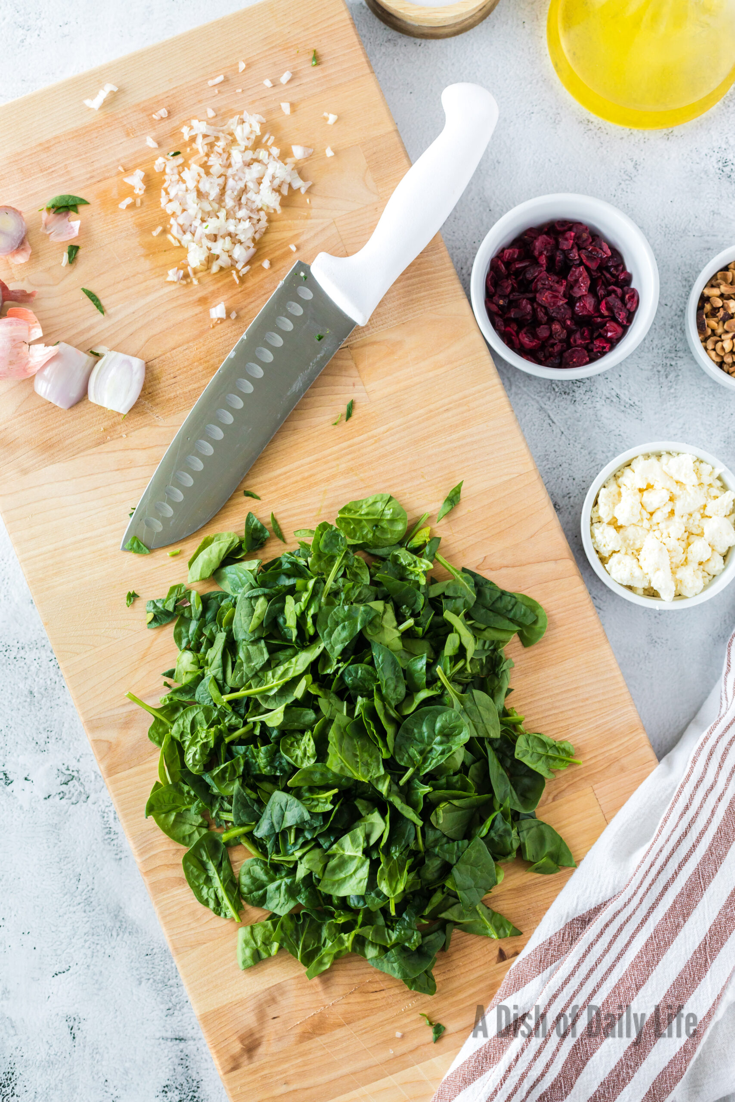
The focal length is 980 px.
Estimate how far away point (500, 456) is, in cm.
53.6
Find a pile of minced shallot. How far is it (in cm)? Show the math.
Position in the image: (225, 193)
Endpoints: (194, 274), (253, 116)
Size in the image = sqrt((253 - 194)**2 + (274 - 116)**2) = 169 px
Actual size ~ 9.2 cm
Depth = focal length * actual size / size in the image = 980 * 9.2 / 169 = 53.3 cm
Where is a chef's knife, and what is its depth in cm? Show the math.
Position in the image: (306, 332)
Endpoints: (125, 547), (491, 97)
Size in the image = sqrt((491 - 125)**2 + (547 - 97)**2) = 580 px
Actual size ~ 30.9 cm
Depth = focal length * actual size / size in the image = 980 * 30.9 / 580 = 52.2 cm
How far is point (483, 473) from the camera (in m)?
0.537
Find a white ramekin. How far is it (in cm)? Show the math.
Position in the image: (611, 234)
Endpoints: (476, 256), (657, 289)
Size in the image = sqrt((657 - 476)**2 + (289 - 256)**2) = 184 px
Actual size ~ 10.3 cm
Depth = focal length * actual size / size in the image = 980 * 10.3 / 184 = 54.9 cm
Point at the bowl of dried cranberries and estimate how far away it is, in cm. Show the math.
Position in the image: (565, 286)
Endpoints: (473, 308), (656, 266)
Size in the image = sqrt((656 - 473)**2 + (308 - 266)**2) = 188 px
Actual size ~ 10.5 cm
Depth = focal length * actual size / size in the image = 980 * 10.5 / 188 = 54.7 cm
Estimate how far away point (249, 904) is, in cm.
51.3
